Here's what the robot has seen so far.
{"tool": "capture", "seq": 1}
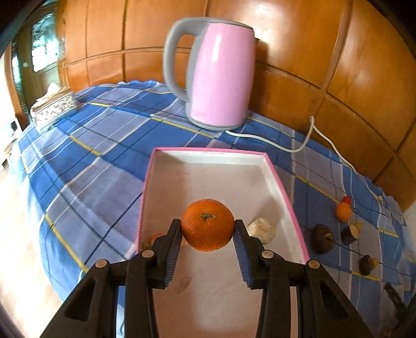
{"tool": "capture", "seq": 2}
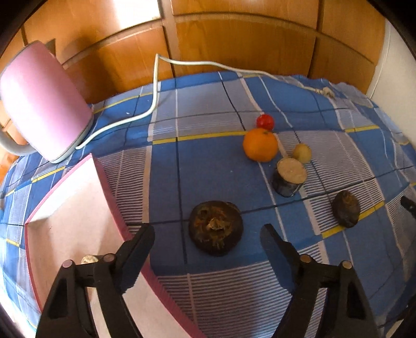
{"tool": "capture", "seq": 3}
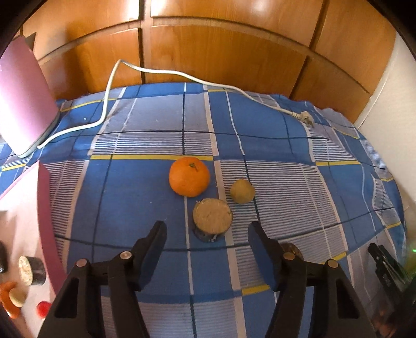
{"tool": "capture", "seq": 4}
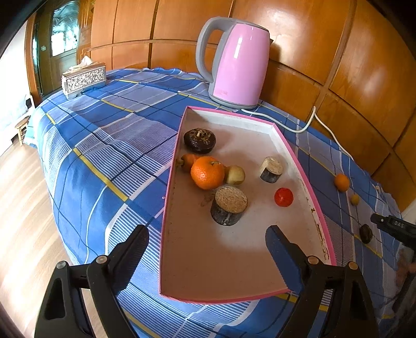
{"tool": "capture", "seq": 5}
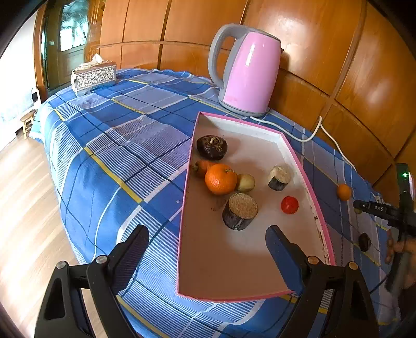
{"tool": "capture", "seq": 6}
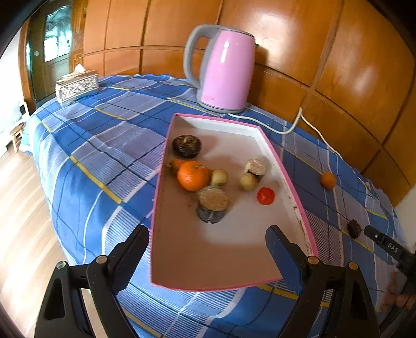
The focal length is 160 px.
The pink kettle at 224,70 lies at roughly 12.5 in from the camera.
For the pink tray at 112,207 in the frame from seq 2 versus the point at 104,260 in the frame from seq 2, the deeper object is the pink tray at 112,207 in the frame from seq 2.
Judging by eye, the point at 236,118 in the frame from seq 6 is 15.5 in from the camera.
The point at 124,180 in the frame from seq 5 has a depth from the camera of 7.3 in.
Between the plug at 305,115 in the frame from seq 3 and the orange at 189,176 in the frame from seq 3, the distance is 11.0 in.
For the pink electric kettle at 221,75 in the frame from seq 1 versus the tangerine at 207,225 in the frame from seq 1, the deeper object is the pink electric kettle.
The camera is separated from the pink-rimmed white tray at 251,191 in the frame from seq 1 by 9.2 in.
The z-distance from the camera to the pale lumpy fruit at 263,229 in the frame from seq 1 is 6.7 in.
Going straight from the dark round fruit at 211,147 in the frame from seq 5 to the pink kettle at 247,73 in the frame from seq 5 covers 9.4 in.
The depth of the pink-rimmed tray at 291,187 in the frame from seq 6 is 8.4 in.
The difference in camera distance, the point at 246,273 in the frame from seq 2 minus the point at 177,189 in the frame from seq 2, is -1.8 in.
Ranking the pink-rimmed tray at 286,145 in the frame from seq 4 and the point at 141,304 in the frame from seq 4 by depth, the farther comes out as the pink-rimmed tray at 286,145 in the frame from seq 4.
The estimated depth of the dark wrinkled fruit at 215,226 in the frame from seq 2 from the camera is 4.6 in.
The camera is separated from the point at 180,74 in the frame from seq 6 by 22.3 in.
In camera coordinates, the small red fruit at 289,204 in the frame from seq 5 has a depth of 7.4 in.
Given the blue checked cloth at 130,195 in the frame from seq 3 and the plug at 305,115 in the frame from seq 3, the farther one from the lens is the plug.
